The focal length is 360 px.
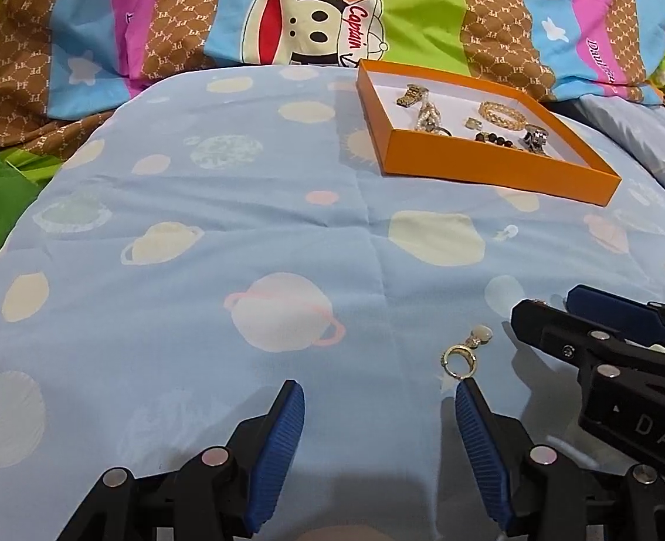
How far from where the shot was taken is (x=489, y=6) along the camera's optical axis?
1.448ft

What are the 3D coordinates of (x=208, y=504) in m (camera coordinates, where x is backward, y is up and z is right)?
(-0.062, -0.048, -0.028)

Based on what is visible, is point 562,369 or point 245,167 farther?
point 245,167

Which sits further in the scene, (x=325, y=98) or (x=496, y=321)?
(x=325, y=98)

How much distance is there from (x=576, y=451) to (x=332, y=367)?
0.11m

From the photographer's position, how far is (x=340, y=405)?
123 mm

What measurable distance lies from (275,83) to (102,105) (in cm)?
30.6

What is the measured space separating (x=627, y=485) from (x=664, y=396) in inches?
0.99

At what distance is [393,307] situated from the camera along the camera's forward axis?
0.511 feet

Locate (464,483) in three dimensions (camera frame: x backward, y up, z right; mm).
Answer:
(-103, -73, 44)

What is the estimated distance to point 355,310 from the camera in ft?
0.50

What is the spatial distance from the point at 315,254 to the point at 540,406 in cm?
12.3

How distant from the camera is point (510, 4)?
44.7cm

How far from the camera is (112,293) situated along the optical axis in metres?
0.15

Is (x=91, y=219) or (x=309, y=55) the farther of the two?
(x=309, y=55)

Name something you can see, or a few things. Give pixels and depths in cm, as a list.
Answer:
- drop earring (463, 357): 13.9 cm

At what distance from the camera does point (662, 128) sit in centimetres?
42.0

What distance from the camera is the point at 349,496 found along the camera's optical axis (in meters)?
0.10
